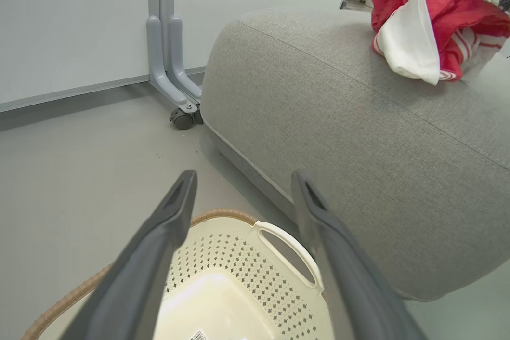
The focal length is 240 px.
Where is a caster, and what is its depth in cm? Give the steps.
Position in the image: (182, 118)
Edge pixels: (171, 115), (192, 125)
Size in pixels = √((192 − 171)² + (125 − 115)²) = 23 px
Actual size ≈ 6.5 cm
Depth = focal length × actual size ÷ size in pixels = 240 × 6.5 ÷ 23 = 67.8 cm
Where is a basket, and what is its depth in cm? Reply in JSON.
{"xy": [240, 299], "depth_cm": 38.5}
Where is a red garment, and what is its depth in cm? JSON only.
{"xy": [456, 15], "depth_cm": 24.6}
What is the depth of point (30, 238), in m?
0.39
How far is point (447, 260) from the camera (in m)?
0.27
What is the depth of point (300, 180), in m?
0.10
